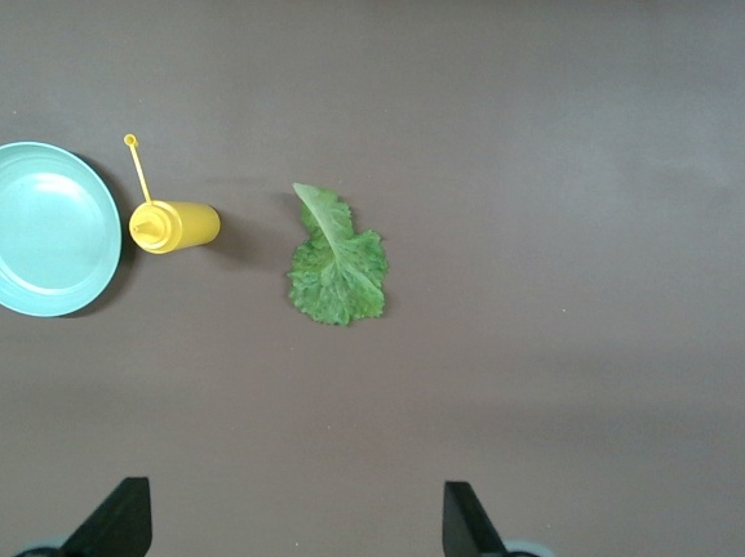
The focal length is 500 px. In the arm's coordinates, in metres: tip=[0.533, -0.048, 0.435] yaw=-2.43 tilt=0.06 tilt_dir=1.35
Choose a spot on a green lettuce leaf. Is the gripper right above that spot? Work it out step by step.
Green lettuce leaf: pixel (338, 266)
Where the gripper would land: (339, 306)
Offset right in the picture ≈ 0.000 m
Offset up in the picture ≈ 0.048 m
Picture right, in the arm's axes = (cos(yaw), sin(yaw)) = (cos(-2.43), sin(-2.43)) = (-0.757, -0.653)
Picture up, in the arm's axes = (-sin(yaw), cos(yaw)) = (0.653, -0.757)
Move = offset right × picture right + offset up × picture up = 0.000 × (-0.757, -0.653) + 0.048 × (0.653, -0.757) = (0.031, -0.036) m
New position = tip + move = (0.533, -0.048) + (0.031, -0.036) = (0.564, -0.084) m
Length of the move = √(0.031² + (-0.036)²) = 0.048 m
Lined up (within 0.02 m)? 0.048 ≥ 0.02, so no
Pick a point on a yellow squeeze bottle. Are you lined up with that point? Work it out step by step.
Yellow squeeze bottle: pixel (164, 227)
Where the gripper would land: (339, 306)
Offset right in the picture ≈ -0.148 m
Offset up in the picture ≈ 0.092 m
Picture right, in the arm's axes = (cos(yaw), sin(yaw)) = (cos(-2.43), sin(-2.43)) = (-0.757, -0.653)
Picture up, in the arm's axes = (-sin(yaw), cos(yaw)) = (0.653, -0.757)
Move = offset right × picture right + offset up × picture up = -0.148 × (-0.757, -0.653) + 0.092 × (0.653, -0.757) = (0.172, 0.027) m
New position = tip + move = (0.533, -0.048) + (0.172, 0.027) = (0.705, -0.021) m
Length of the move = √(0.172² + 0.027²) = 0.174 m
Lined up (within 0.02 m)? 0.174 ≥ 0.02, so no
